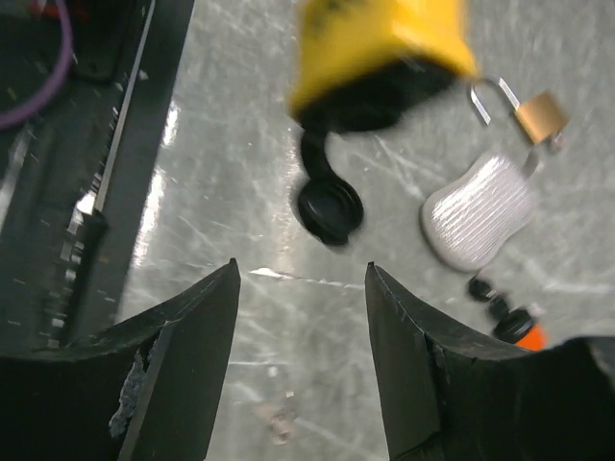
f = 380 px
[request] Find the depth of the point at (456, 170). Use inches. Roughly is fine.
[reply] About 17 in.
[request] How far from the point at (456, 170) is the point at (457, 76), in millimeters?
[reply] About 374 mm.
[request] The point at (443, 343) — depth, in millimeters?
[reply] About 74 mm.
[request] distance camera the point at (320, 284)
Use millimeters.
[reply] About 360 mm.
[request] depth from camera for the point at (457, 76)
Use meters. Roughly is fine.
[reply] About 0.08 m.
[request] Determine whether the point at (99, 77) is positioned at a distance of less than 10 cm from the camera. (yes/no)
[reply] No.
